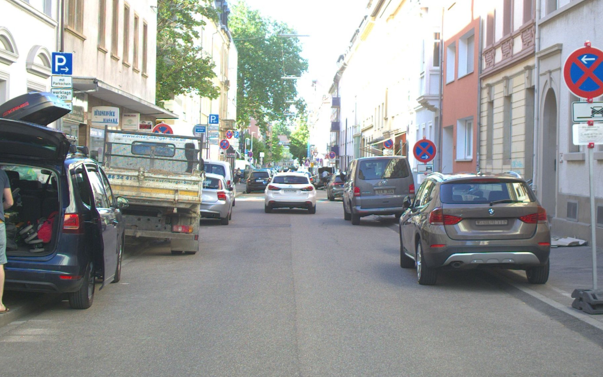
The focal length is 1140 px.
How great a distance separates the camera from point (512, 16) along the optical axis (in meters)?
31.8

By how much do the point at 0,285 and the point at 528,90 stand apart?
65.6 feet

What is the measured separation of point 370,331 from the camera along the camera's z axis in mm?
11020

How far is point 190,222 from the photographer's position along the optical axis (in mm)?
20432

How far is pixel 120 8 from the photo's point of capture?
37.6 metres

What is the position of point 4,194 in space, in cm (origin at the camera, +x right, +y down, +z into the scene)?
(-300, 6, 1147)

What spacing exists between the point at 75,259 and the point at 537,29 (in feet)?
61.0

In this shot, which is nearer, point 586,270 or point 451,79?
point 586,270

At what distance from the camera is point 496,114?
34113mm

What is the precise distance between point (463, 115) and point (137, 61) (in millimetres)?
11926

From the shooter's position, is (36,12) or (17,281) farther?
(36,12)

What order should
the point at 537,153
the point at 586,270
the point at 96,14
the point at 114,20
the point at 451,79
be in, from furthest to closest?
the point at 451,79 > the point at 114,20 > the point at 96,14 > the point at 537,153 > the point at 586,270

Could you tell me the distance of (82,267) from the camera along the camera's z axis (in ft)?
38.8

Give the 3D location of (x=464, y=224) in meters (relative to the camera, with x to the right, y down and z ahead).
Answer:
(2.14, 0.47, 14.97)

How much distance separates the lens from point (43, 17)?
26.8m

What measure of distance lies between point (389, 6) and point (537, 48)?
46.7 m

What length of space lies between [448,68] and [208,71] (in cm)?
1931

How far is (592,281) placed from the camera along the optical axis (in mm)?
16079

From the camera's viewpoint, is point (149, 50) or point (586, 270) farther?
point (149, 50)

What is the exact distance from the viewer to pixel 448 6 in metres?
43.0

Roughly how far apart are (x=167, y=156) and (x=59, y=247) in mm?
11415

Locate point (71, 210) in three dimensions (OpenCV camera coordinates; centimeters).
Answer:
(-241, 23, 1192)

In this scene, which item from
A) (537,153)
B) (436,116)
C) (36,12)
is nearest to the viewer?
(36,12)
